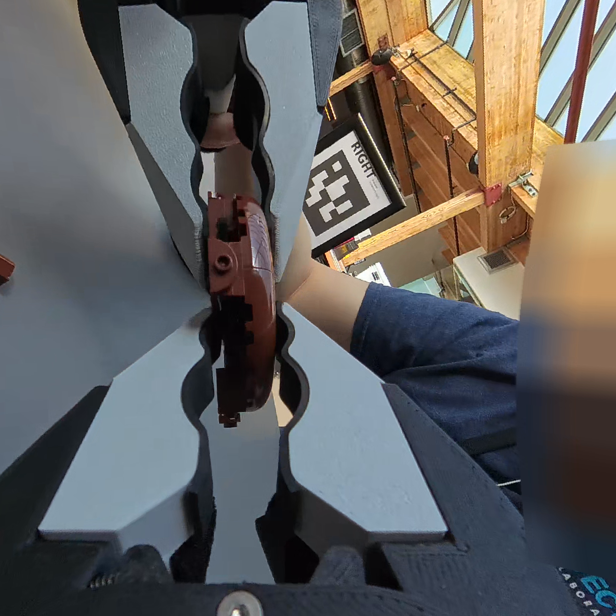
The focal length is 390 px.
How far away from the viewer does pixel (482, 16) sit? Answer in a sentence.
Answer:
Measured from the camera, pixel (482, 16) is 438.9 centimetres away.
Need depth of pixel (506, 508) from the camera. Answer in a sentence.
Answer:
Pixel (506, 508) is at a depth of 7.0 centimetres.
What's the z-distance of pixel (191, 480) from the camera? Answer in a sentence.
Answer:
In this image, the depth of pixel (191, 480) is roughly 6.7 centimetres.
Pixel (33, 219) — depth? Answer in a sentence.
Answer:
The distance from the camera to pixel (33, 219) is 19.8 centimetres.
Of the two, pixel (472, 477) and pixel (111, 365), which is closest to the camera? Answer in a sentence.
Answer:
Of the two, pixel (472, 477) and pixel (111, 365), the one nearest the camera is pixel (472, 477).
